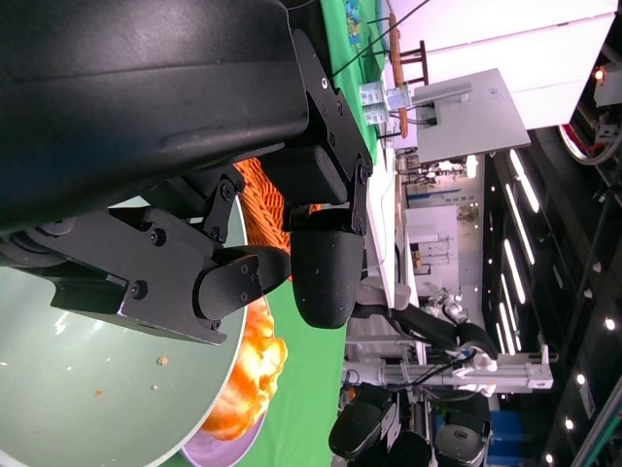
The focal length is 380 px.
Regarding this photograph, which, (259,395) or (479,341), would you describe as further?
(479,341)

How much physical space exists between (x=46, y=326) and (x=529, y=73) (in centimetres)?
227.0

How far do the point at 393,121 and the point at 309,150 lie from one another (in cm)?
109.6

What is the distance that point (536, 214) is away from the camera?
5.638 metres

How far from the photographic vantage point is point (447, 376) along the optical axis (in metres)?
2.555

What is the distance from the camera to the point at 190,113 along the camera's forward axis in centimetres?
6.7

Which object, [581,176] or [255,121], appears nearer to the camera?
[255,121]

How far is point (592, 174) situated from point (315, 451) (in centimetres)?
580.5

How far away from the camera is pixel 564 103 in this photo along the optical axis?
2.060 metres

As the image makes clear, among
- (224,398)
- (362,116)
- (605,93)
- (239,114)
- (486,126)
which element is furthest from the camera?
(605,93)

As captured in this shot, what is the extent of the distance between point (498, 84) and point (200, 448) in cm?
153.4

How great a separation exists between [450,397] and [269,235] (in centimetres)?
283.7

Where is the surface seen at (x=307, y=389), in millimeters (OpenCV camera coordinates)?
(-17, 259, 634)

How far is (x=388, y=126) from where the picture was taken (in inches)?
44.12

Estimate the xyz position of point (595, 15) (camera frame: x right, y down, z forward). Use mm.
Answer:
(1216, -960, 1642)

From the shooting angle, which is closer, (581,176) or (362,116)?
(362,116)

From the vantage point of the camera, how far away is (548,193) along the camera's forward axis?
5485mm

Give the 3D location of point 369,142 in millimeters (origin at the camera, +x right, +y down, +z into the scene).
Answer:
(136, -240, 992)

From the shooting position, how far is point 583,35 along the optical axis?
1.716m

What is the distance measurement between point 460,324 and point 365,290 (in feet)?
1.979

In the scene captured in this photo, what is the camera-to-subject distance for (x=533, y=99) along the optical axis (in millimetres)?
2050

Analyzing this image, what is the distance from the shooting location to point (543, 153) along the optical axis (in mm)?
5346

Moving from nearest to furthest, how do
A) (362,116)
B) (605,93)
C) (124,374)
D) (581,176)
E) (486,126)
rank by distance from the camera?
(124,374), (362,116), (486,126), (605,93), (581,176)
